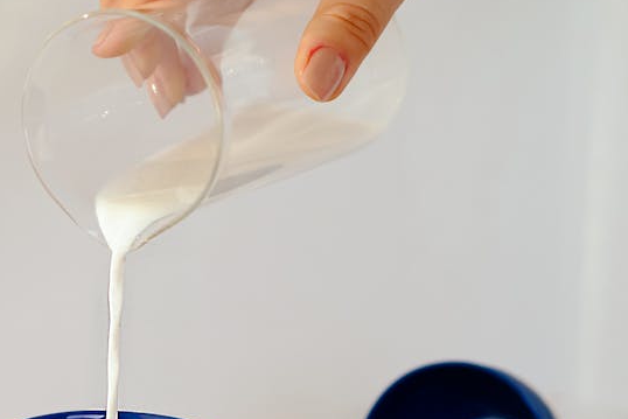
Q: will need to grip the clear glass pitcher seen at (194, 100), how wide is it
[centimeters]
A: 7.2 cm
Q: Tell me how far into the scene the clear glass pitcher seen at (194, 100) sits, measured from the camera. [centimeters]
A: 84.3 cm
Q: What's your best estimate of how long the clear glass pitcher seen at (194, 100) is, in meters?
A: 0.136 m
